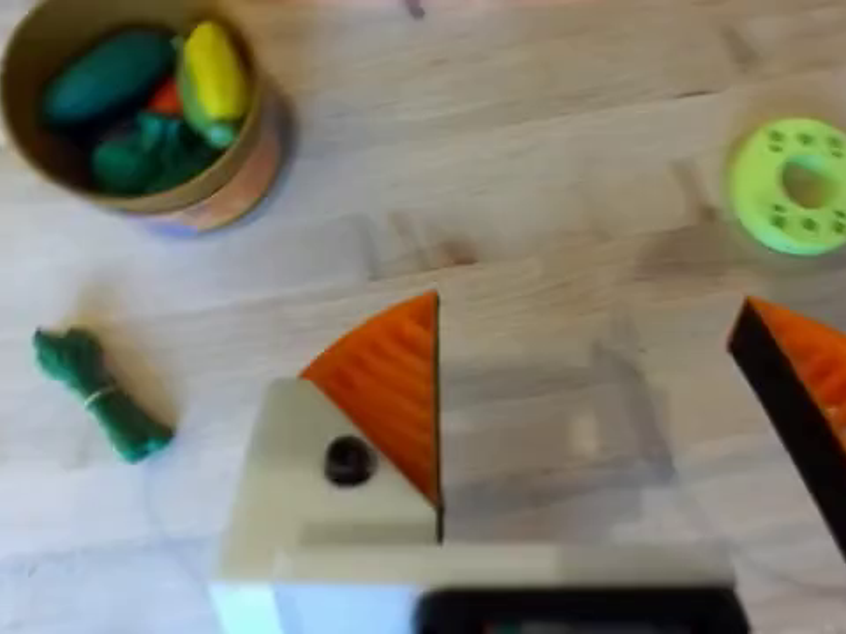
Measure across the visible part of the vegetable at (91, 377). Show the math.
Physical span ≈ 10.9 cm
Edge pixels: (48, 329), (157, 450)
Span in pixels = sqrt((157 - 48)^2 + (450 - 329)^2) = 163 px
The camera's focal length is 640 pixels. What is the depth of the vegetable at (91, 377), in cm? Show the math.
Depth = focal length * physical span / span in pixels = 640 * 10.9 / 163 = 42.8 cm
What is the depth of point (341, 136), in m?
0.467
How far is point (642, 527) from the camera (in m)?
0.397
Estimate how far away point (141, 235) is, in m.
0.445
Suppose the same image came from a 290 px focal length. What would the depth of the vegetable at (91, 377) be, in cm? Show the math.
Depth = focal length * physical span / span in pixels = 290 * 10.9 / 163 = 19.4 cm
